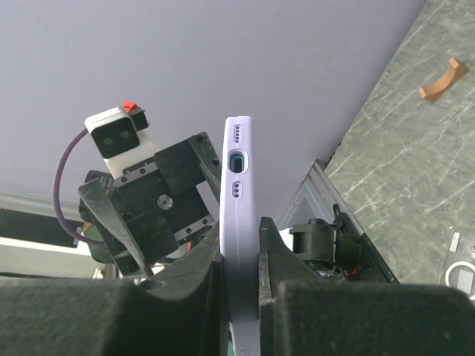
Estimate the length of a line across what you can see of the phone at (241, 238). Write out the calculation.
Real size ≈ 1.2 cm
Edges: (220, 239), (259, 238)
Size in the image = √((259 - 220)² + (239 - 238)²) = 39 px
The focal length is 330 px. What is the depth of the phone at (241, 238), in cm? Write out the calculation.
Depth = focal length · real size / size in the image = 330 · 1.2 / 39 = 10.2 cm
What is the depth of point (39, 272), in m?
2.863
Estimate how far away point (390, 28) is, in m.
0.717
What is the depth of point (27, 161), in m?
0.709
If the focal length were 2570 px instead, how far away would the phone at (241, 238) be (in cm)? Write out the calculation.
Depth = focal length · real size / size in the image = 2570 · 1.2 / 39 = 79.1 cm
